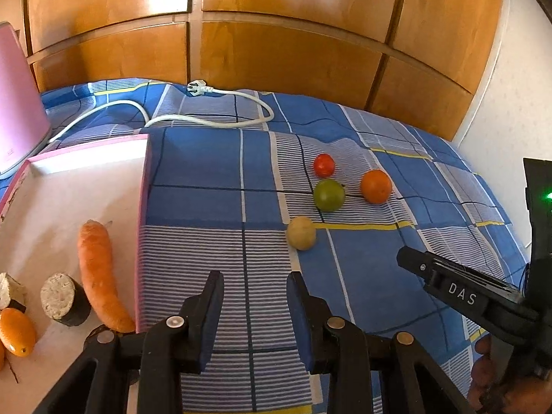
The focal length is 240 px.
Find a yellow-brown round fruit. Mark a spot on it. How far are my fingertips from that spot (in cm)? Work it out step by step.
Where the fingertips would meet: pixel (253, 276), depth ≈ 13.1 cm
Yellow-brown round fruit: pixel (301, 227), depth ≈ 19.1 cm
Forward = object depth - fingertip depth = 19.1 - 13.1 = 6.0 cm
Right of the fingertips ≈ 4.0 cm
Down from the fingertips ≈ -2.5 cm
Distance = sqrt(forward^2 + right^2 + down^2) = sqrt(6.0^2 + 4.0^2 + (-2.5)^2) = 7.6 cm
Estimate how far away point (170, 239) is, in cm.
18.9
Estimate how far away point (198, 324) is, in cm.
7.7
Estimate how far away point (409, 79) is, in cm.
38.6
